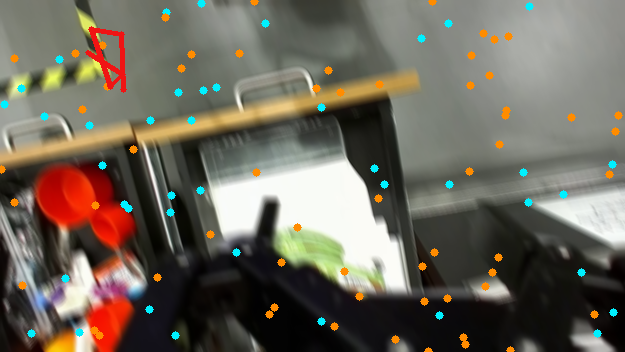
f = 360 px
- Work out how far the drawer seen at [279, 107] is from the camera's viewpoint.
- Approx. 417 mm
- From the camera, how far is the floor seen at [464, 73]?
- Approx. 1158 mm
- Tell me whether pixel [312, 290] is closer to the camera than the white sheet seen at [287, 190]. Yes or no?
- Yes
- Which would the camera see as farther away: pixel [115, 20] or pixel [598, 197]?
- Pixel [115, 20]
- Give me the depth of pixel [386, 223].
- Approx. 520 mm
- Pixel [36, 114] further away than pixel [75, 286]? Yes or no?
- Yes
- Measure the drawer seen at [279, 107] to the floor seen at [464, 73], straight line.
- Approx. 943 mm
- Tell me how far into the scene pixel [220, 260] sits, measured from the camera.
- Approx. 114 mm
